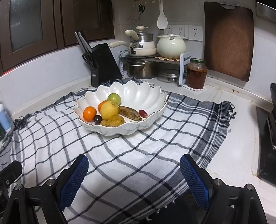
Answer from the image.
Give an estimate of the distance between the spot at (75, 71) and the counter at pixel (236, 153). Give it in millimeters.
783 millimetres
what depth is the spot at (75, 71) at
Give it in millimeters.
629 millimetres
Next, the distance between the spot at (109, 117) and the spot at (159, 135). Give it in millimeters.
145 millimetres
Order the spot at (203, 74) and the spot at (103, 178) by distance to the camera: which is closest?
the spot at (103, 178)
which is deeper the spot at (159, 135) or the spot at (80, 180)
the spot at (159, 135)
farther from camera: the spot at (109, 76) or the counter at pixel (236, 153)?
the spot at (109, 76)
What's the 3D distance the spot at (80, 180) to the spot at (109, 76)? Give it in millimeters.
642 millimetres
